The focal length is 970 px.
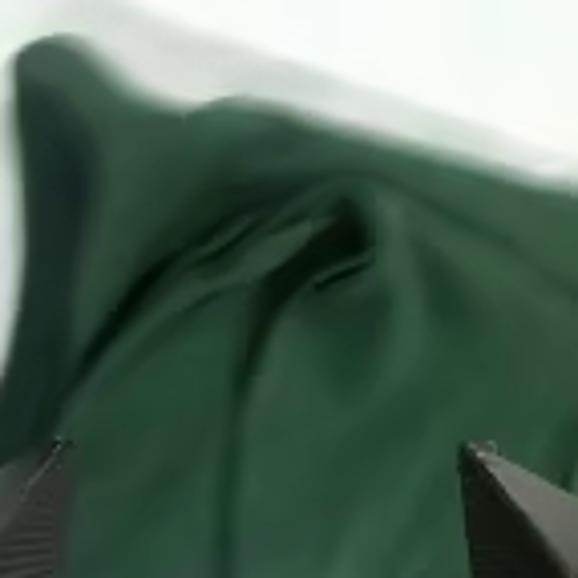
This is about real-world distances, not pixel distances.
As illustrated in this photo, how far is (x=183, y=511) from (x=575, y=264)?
204 mm

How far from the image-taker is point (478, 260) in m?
0.377

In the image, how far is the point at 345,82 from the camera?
1.076 feet

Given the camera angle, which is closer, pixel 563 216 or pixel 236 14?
pixel 236 14

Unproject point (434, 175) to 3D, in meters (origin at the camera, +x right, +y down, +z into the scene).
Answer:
(0.053, -0.041, 0.358)

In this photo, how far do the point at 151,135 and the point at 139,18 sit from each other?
3.3 centimetres

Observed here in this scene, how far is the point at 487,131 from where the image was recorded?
371 millimetres

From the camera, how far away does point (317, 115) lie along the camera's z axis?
32.4 centimetres

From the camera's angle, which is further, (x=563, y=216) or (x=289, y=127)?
(x=563, y=216)

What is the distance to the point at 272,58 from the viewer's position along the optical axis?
31.0cm

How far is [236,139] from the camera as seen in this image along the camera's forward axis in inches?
12.10

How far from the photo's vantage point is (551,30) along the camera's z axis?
0.379 meters

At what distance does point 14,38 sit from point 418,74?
0.146 metres

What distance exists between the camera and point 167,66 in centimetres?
29.0

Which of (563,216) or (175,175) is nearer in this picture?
(175,175)

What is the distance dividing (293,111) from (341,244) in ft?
0.159

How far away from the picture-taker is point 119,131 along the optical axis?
0.285 metres

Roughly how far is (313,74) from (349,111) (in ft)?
0.065

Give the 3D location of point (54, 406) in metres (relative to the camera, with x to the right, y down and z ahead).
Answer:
(-0.069, 0.035, 0.285)

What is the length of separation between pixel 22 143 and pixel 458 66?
0.166m

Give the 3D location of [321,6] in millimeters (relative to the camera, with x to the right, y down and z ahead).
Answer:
(10, -91, 316)
